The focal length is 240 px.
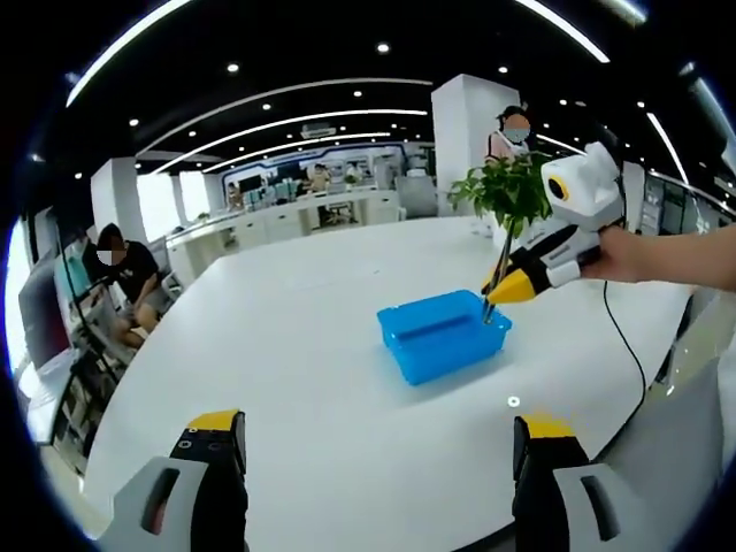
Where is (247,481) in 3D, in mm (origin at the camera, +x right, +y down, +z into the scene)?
(-149, 203, 183)

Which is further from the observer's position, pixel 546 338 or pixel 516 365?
pixel 546 338

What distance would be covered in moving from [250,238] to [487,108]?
3165 millimetres

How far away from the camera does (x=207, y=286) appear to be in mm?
678

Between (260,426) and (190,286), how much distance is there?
0.76 meters

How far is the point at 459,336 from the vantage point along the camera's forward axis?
0.38 m

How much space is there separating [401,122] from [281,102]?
2819 millimetres

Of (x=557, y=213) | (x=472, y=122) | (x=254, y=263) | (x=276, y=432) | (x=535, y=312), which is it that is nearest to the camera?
(x=557, y=213)

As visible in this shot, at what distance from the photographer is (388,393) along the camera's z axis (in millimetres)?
297

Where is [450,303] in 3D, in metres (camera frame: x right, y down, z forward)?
(0.117, 0.007, 0.402)

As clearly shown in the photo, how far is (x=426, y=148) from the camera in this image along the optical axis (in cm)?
497.2

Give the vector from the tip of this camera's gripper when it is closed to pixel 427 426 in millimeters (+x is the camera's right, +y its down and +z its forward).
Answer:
(49, 87, 133)

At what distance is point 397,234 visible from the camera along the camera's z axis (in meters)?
0.95

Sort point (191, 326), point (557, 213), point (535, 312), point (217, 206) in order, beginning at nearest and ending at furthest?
point (557, 213)
point (535, 312)
point (191, 326)
point (217, 206)

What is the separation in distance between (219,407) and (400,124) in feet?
19.75

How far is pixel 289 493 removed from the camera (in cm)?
17.7

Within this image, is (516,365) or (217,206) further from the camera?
(217,206)

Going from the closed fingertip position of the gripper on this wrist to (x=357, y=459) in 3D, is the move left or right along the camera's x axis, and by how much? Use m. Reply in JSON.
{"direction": "left", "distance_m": 0.030}

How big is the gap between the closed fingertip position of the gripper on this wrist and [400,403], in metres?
0.18

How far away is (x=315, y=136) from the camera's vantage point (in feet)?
14.11

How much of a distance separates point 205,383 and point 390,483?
1.089 feet

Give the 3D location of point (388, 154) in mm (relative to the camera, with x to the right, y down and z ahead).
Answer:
(154, -3401, 4991)

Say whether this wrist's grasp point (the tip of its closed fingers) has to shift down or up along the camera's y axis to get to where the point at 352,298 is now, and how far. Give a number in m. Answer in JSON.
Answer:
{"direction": "up", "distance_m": 0.060}

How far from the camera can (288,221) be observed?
7.737ft

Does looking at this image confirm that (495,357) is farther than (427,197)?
No

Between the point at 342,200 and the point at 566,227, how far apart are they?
276.1 centimetres

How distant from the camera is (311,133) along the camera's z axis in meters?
4.18
